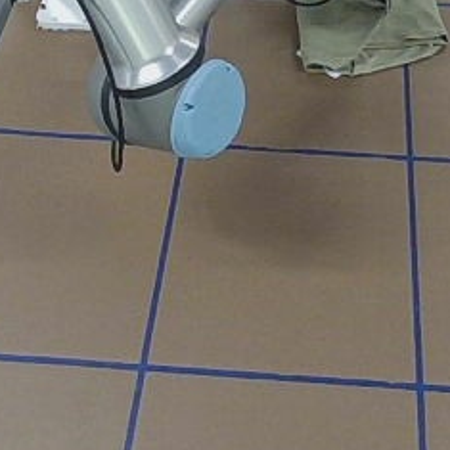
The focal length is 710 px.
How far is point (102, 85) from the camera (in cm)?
87.0
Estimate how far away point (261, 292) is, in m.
1.09
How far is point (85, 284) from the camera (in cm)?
109.4
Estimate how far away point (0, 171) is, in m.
1.22
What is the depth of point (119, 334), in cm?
105.2
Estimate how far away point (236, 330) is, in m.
1.06
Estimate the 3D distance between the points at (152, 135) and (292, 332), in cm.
39.8
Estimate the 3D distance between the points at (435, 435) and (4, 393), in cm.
60.4
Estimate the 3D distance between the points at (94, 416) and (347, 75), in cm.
74.4
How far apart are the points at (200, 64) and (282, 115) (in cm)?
50.2
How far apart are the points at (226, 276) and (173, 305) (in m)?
0.09
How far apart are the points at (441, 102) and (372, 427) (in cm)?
61.0
